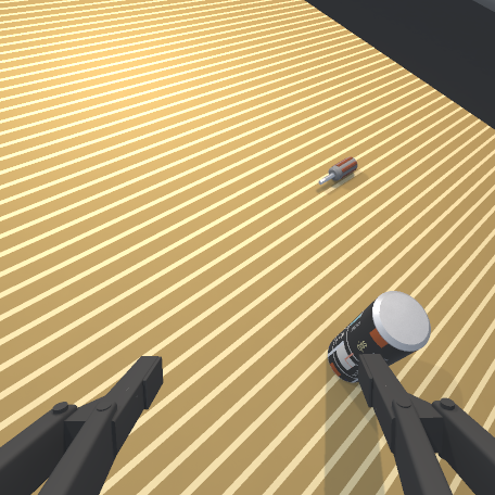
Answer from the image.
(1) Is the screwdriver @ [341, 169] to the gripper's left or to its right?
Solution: right
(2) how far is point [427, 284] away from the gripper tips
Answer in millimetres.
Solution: about 390 mm
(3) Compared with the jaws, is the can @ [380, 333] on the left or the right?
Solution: right
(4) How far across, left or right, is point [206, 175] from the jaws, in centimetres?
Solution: 10.2 cm left
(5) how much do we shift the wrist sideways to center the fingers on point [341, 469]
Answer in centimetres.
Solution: 6.9 cm right
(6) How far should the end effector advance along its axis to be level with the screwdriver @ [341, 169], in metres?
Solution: about 0.409 m
